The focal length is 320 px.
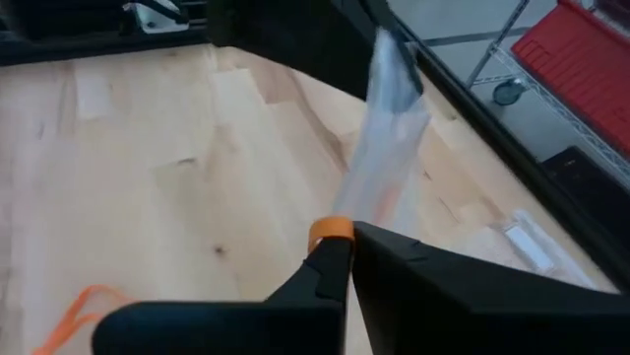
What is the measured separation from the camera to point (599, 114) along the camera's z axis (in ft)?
3.17

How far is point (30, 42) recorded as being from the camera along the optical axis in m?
0.32

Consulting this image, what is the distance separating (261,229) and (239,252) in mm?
27

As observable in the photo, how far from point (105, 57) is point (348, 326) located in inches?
14.84

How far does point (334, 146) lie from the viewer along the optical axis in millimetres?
334

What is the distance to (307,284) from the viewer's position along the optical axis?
65 mm

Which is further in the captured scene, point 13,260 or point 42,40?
point 42,40

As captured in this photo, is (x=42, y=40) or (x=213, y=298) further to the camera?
(x=42, y=40)

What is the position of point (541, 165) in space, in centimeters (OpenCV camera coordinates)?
(24.4, -1.5, 34.4)

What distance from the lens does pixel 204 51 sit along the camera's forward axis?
38.6cm

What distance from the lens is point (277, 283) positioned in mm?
246

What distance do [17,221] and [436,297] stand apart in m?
0.31

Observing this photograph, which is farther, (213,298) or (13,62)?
(13,62)

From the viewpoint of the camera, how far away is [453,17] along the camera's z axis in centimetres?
210.3

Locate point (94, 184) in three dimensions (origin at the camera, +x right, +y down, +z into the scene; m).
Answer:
(-0.187, 0.005, 0.267)

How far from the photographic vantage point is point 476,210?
0.32m

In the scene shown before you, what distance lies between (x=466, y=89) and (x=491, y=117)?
50 mm
